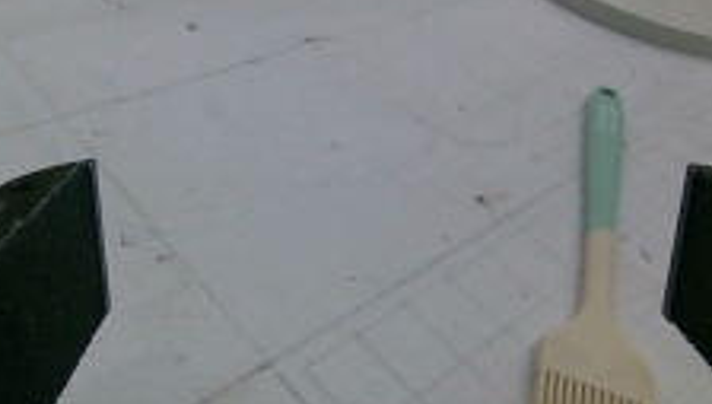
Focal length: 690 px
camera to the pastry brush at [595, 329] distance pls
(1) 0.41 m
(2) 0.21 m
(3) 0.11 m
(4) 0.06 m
2
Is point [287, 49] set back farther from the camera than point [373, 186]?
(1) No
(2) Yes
2
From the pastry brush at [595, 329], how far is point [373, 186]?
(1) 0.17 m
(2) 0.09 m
2
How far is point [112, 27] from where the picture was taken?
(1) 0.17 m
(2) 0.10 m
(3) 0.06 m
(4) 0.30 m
4
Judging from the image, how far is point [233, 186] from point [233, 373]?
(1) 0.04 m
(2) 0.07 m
2
